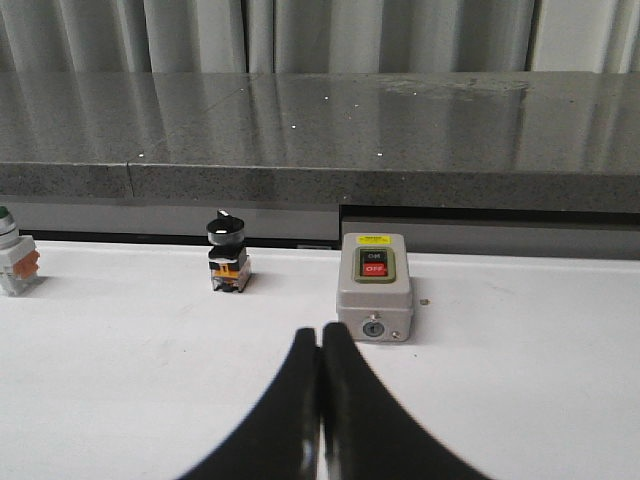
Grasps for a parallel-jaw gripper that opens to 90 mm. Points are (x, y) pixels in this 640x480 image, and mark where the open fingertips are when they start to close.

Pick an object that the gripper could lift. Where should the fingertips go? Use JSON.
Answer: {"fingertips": [[327, 285], [418, 289]]}

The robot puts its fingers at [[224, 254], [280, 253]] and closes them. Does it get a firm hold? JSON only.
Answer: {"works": false, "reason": "finger_hits_object"}

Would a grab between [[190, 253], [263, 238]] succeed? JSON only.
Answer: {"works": true}

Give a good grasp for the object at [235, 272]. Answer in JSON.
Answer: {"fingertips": [[196, 249], [257, 242]]}

